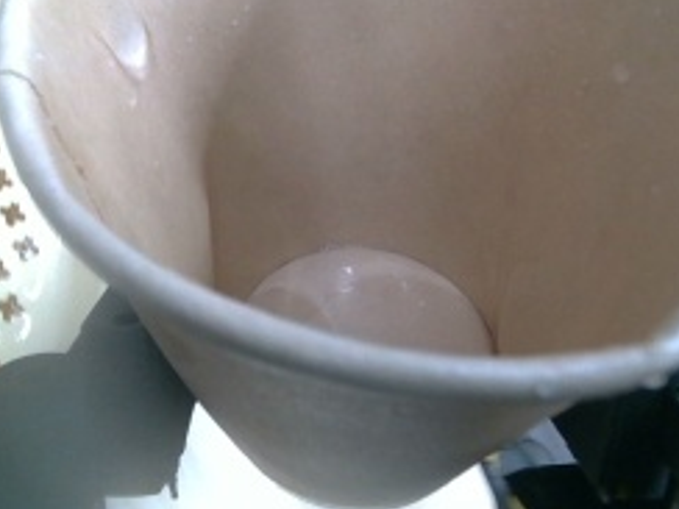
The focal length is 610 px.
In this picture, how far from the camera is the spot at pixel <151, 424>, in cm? Looks like 7.7 cm.
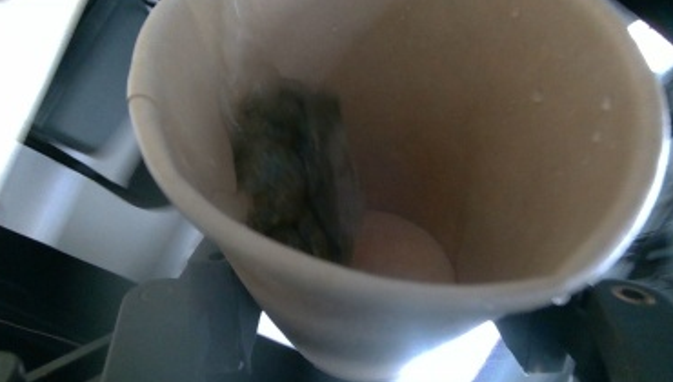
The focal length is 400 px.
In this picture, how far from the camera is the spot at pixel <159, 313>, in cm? Looks like 6.2 cm.
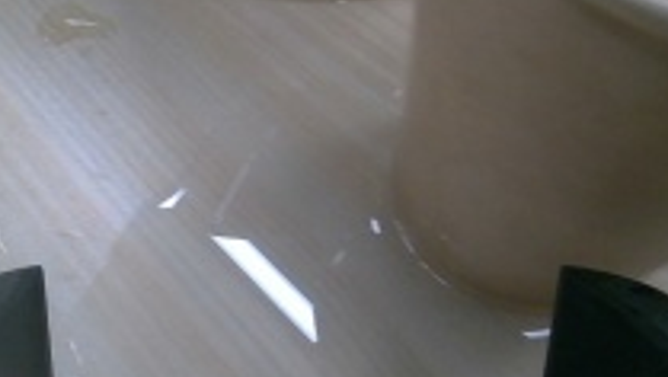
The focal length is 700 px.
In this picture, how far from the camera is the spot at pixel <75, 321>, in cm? Looks like 13.0 cm.
